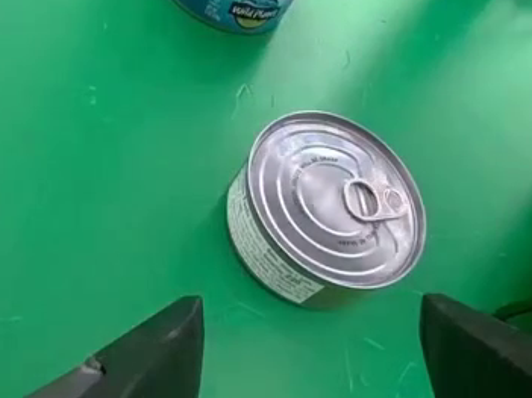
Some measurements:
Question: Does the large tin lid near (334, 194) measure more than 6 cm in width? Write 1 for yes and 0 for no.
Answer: 1

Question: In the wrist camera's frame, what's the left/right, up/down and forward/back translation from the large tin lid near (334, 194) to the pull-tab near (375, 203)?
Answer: Right 1.9 cm, down 0.3 cm, forward 0.7 cm

